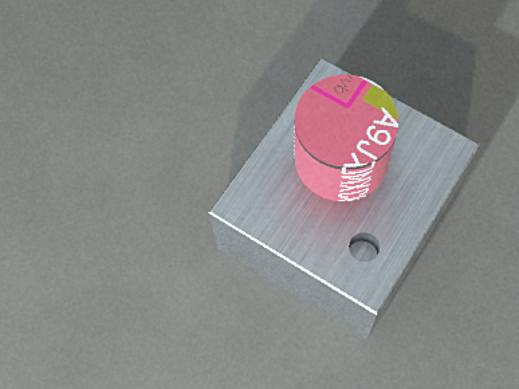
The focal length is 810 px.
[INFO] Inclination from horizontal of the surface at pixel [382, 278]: 0°
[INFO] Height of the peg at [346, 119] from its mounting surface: 1.1 inches
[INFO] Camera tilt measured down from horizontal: 68°
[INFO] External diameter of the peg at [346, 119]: 1.2 inches
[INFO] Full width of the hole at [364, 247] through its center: 0.4 inches
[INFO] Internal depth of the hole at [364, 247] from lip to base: 0.3 inches
